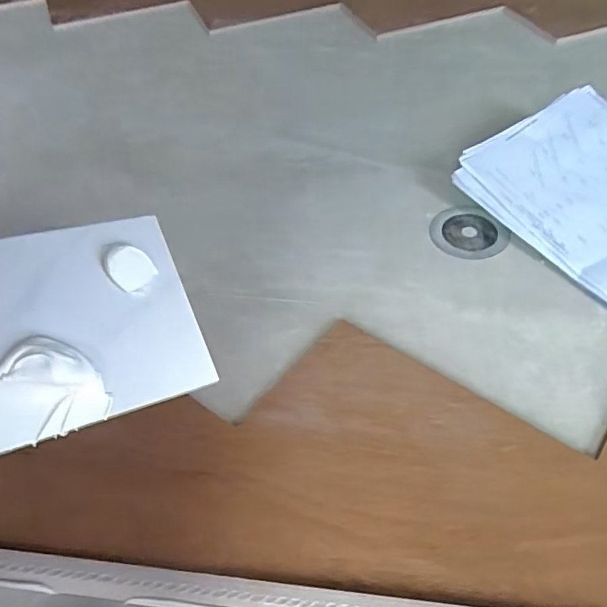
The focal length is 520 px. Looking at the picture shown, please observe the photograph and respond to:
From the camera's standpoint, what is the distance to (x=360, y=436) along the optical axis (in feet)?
1.561

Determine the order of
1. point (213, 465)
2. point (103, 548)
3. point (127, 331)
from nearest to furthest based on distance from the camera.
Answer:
point (127, 331) < point (103, 548) < point (213, 465)

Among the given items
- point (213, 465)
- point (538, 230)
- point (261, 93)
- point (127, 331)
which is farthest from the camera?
point (261, 93)

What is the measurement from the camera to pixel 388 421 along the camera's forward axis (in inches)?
19.12

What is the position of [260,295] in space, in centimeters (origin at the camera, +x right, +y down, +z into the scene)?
(-4.9, -0.7, 62.1)

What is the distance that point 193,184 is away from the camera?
2.579 ft

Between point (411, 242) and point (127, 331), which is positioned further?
point (411, 242)

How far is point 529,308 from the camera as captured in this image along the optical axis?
0.567 metres

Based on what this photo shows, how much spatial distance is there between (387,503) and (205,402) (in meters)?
0.204

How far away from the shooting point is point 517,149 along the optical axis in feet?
2.196

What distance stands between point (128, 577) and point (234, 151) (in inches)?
24.04

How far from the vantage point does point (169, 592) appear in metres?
0.391

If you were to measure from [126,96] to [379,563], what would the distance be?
33.74 inches

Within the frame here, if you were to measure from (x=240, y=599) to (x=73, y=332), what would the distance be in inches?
9.12

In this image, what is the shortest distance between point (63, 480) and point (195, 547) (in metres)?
0.138

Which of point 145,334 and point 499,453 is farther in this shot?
point 499,453

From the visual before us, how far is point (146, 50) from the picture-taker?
1035mm

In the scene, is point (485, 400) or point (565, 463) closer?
point (565, 463)

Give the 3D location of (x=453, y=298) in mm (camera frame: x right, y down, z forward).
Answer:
(174, -3, 589)

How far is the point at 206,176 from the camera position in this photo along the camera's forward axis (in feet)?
2.600

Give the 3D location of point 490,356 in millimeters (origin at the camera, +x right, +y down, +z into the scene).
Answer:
(198, 58, 534)

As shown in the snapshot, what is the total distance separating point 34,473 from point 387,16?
111.1 centimetres

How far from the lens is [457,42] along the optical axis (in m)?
0.977
